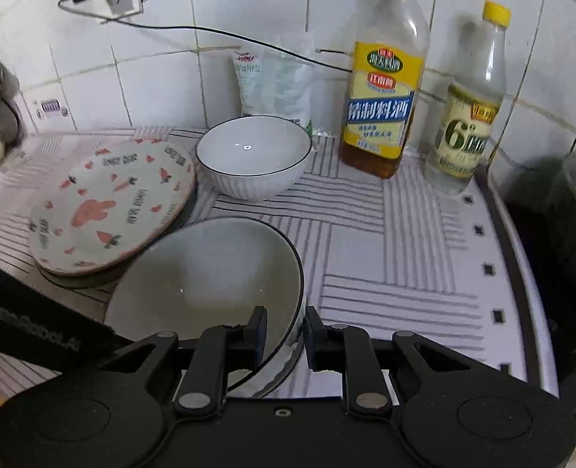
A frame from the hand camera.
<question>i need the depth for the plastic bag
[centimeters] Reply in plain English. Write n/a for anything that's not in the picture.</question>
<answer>In camera coordinates, the plastic bag has a depth of 33.1 centimeters.</answer>
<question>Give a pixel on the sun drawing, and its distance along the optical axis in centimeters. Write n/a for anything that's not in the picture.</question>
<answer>n/a</answer>
